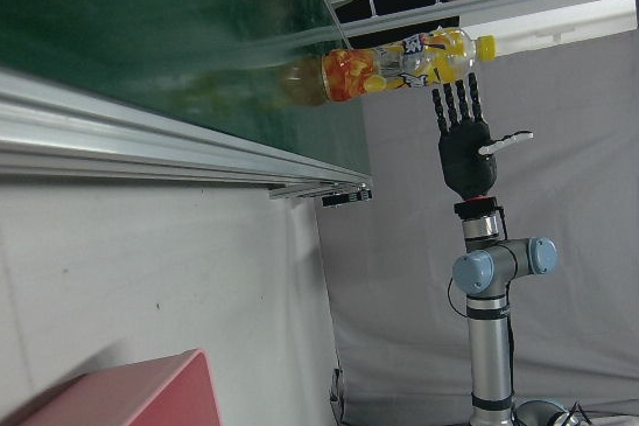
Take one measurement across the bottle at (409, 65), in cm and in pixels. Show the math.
Actual span ≈ 7.1 cm
Endpoints: (405, 39), (413, 86)
Span in the image = √((413 - 405)² + (86 - 39)²) = 48 px
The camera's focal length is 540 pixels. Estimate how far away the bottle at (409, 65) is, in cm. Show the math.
Distance = focal length · actual span / span in the image = 540 · 7.1 / 48 = 79.9 cm
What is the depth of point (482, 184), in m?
1.080
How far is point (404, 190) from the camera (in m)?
1.479
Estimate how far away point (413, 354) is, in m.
1.553
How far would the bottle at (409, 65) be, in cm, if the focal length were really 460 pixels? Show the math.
Distance = focal length · actual span / span in the image = 460 · 7.1 / 48 = 68.0 cm
